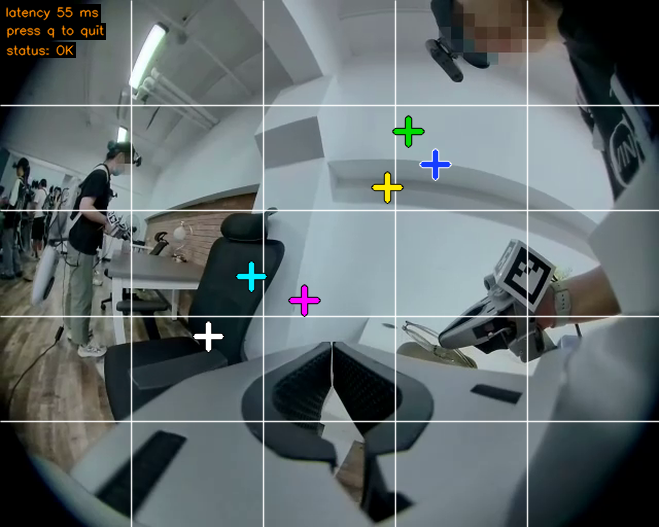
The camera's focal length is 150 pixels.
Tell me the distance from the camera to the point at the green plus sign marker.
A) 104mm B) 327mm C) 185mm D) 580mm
D
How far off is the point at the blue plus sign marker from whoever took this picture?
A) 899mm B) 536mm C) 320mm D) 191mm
B
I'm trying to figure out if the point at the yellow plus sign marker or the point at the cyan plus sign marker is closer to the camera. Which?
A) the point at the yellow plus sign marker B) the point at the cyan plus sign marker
B
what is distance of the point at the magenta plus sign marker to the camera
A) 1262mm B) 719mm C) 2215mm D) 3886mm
B
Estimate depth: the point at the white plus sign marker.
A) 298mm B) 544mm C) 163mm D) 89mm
B
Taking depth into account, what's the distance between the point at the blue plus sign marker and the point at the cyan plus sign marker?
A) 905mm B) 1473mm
A
